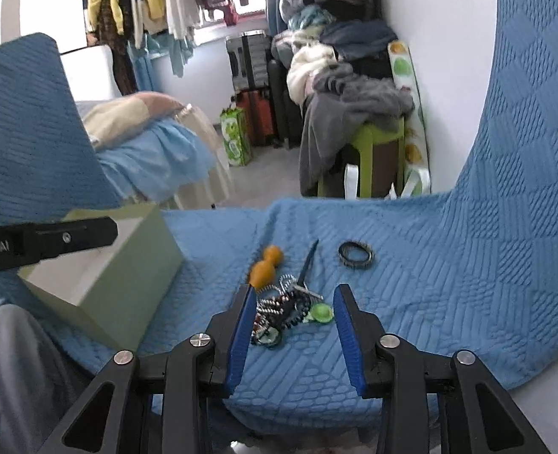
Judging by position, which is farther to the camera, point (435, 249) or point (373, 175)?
point (373, 175)

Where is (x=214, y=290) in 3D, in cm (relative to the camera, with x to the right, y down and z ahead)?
(-8.7, 8.5, 33.3)

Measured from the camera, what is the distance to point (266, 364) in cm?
24.4

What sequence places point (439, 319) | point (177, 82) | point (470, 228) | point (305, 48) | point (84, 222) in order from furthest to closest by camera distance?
point (177, 82), point (305, 48), point (470, 228), point (439, 319), point (84, 222)

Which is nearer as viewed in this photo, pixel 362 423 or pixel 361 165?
pixel 362 423

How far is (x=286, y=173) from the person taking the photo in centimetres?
146.9

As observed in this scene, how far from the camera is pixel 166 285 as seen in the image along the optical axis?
1.114 ft

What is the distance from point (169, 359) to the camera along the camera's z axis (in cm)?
6.9

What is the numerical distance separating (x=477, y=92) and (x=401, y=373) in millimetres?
635

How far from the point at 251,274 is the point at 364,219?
21.0 centimetres

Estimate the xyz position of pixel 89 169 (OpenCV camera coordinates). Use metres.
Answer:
(-0.408, -0.121, 0.441)

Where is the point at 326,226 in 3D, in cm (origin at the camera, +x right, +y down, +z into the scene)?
(7.6, 0.0, 41.1)

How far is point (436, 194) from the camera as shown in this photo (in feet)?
1.355

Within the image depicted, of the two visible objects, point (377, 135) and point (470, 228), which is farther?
point (377, 135)

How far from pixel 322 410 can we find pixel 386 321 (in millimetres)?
125

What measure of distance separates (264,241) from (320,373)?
21.1cm

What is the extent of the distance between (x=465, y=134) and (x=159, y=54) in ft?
8.444

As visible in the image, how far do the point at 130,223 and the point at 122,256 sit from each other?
0.366 ft

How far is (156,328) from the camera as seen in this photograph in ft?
0.964

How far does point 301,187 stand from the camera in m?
1.063

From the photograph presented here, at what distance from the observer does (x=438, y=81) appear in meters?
0.606

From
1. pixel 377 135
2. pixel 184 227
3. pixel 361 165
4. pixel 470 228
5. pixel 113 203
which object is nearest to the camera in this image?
pixel 470 228

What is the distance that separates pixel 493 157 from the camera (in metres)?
0.282
